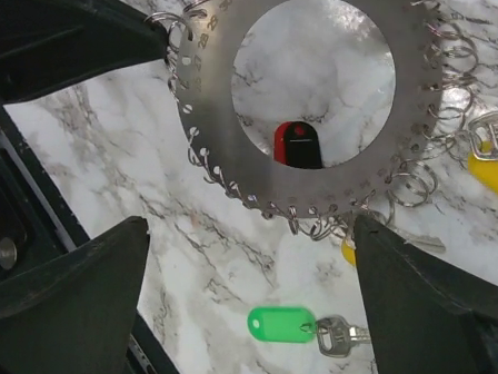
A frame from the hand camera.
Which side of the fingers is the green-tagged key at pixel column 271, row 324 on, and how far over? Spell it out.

One centimetre to the right

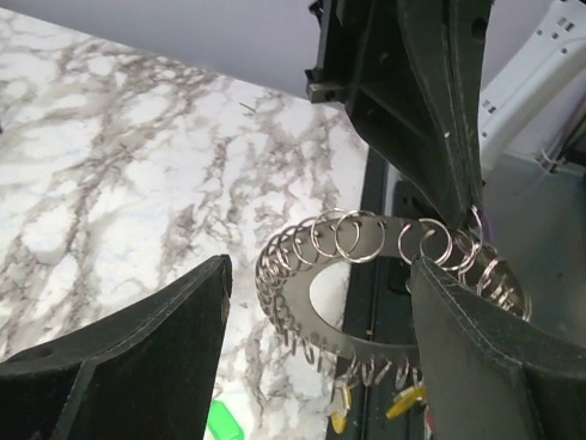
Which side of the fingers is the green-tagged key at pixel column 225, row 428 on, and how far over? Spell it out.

Nine centimetres to the left

